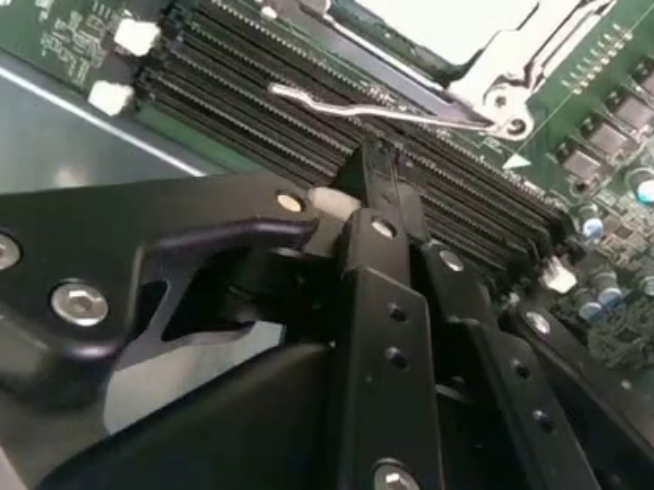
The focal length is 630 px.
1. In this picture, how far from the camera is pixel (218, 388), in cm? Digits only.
7.5
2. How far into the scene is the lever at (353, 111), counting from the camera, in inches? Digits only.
7.2
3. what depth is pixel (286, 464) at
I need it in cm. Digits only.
6.9
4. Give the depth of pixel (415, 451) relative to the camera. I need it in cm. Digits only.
6.9
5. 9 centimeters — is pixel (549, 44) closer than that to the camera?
Nope.
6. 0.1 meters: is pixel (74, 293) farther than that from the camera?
Nope.
